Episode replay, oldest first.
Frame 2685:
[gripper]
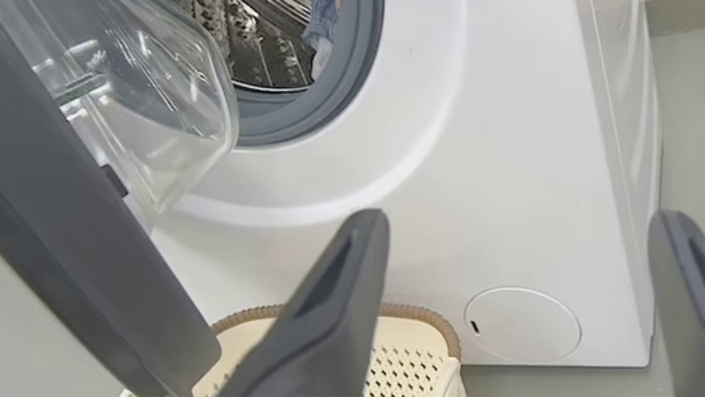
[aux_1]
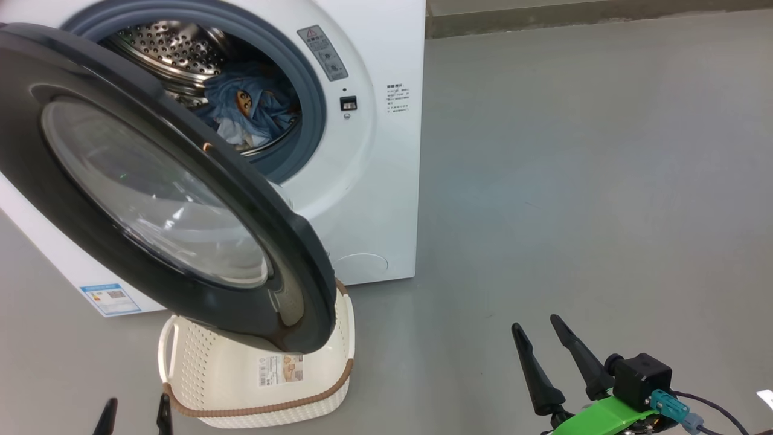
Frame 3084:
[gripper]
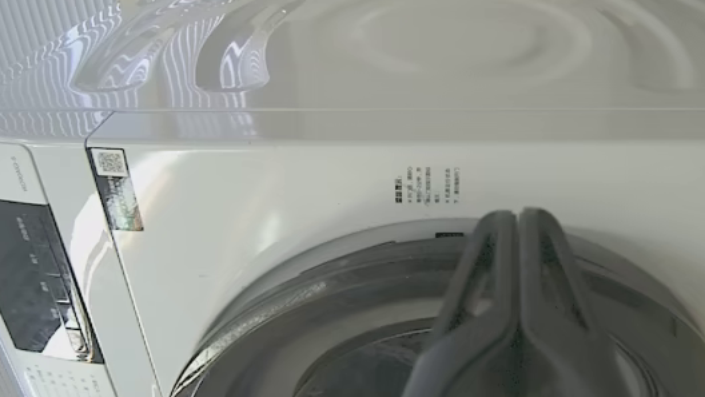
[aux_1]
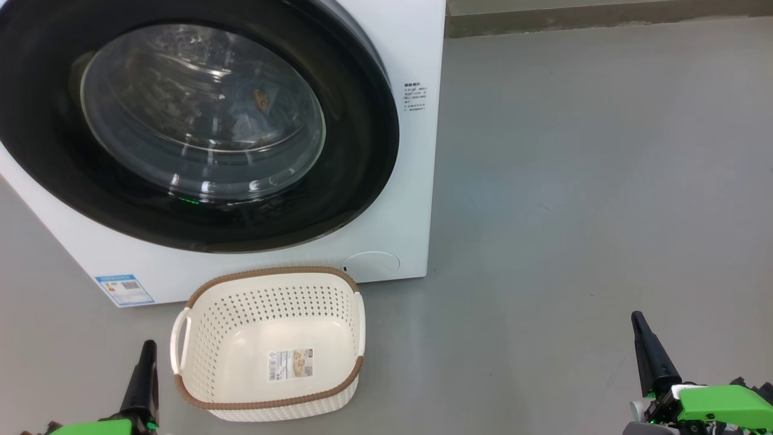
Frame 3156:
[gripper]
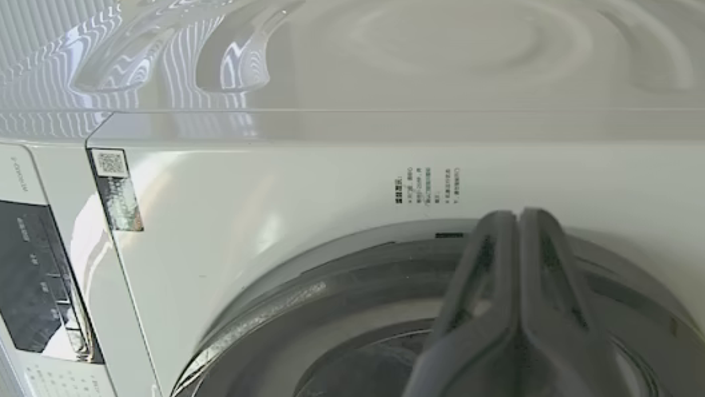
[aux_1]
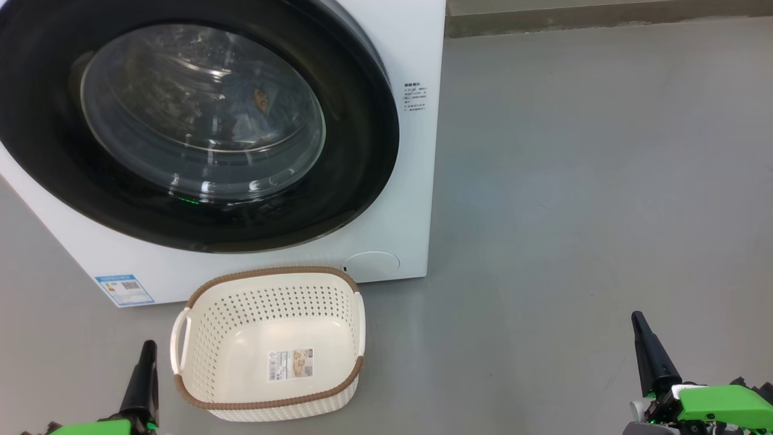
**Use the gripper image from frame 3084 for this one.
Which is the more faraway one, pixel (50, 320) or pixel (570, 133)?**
Pixel (50, 320)

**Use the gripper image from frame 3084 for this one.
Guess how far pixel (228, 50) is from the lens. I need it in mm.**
~552 mm

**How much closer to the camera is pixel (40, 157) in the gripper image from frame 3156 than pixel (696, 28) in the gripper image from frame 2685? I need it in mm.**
579 mm

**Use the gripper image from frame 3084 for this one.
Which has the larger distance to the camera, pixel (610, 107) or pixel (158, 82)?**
Pixel (158, 82)

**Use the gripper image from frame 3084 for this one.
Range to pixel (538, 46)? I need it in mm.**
~521 mm

